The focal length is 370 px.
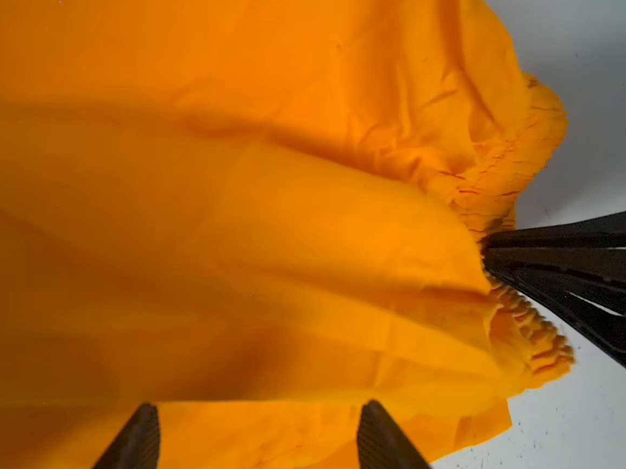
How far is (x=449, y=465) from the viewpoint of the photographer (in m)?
0.24

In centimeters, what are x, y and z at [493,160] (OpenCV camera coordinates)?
(8.0, -3.2, 18.0)

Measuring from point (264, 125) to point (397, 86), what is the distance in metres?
0.06

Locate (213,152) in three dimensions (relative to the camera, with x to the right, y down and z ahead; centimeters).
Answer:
(-3.7, -2.8, 13.0)

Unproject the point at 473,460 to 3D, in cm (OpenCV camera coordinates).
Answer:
(9.3, 12.6, 24.7)

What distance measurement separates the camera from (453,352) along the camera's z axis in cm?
14.6

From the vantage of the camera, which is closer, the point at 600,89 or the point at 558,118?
the point at 558,118

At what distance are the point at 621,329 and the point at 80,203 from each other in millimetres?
244

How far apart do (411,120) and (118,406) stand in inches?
5.97

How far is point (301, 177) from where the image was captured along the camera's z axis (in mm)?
135

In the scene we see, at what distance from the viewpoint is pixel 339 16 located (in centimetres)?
14.9

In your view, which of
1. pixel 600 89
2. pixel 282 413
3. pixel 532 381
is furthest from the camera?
pixel 600 89

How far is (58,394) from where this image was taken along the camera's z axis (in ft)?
0.38

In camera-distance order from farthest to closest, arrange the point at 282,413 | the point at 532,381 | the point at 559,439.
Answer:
the point at 559,439 → the point at 532,381 → the point at 282,413

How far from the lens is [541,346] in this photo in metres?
0.19

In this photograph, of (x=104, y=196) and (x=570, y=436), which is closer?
(x=104, y=196)

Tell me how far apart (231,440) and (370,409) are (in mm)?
72

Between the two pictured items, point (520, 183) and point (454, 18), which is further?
point (520, 183)

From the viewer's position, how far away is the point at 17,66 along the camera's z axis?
0.366 feet

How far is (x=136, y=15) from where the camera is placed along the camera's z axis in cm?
12.2

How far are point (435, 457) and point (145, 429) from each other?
0.16 meters

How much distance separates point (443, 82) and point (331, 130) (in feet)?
0.16

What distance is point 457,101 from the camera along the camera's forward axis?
0.528ft
